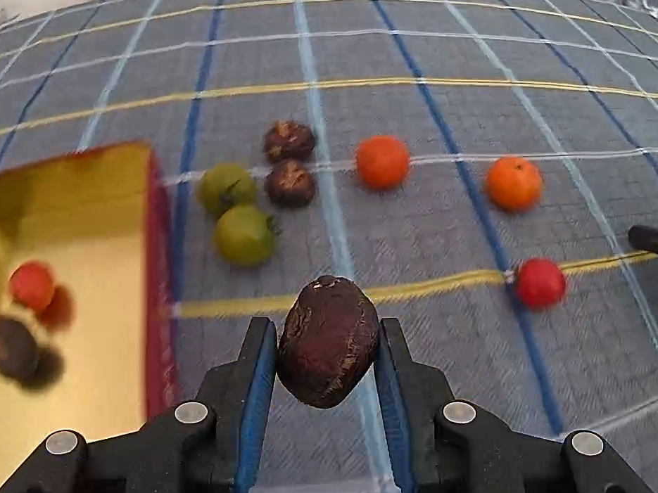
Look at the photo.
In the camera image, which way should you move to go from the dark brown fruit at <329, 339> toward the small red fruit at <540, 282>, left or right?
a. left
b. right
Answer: b
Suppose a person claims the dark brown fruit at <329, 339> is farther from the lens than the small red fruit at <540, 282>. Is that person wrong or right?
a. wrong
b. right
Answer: a
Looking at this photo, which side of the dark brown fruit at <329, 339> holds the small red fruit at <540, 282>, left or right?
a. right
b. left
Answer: a
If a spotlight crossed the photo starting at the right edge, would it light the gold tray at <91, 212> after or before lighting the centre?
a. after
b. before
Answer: a
